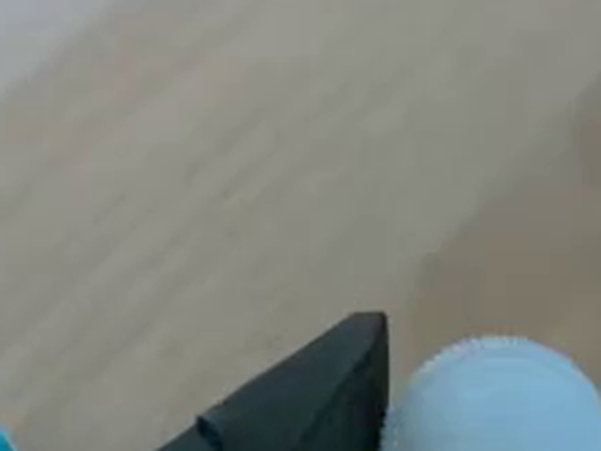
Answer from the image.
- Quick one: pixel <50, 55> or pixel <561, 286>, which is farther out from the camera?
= pixel <50, 55>
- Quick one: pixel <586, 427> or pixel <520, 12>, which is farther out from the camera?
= pixel <520, 12>
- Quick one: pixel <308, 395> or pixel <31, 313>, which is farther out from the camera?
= pixel <31, 313>
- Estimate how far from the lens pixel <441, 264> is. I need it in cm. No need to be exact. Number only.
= 16
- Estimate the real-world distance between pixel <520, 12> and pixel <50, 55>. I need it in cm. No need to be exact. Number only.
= 9
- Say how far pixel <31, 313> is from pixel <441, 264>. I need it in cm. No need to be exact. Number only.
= 8
